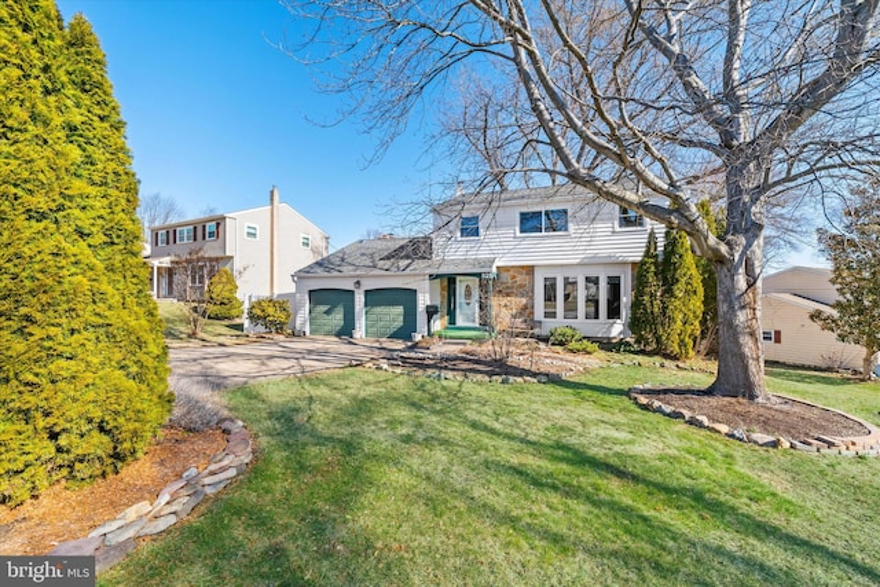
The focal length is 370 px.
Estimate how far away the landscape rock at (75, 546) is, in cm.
233.8
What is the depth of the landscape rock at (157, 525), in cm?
264.6
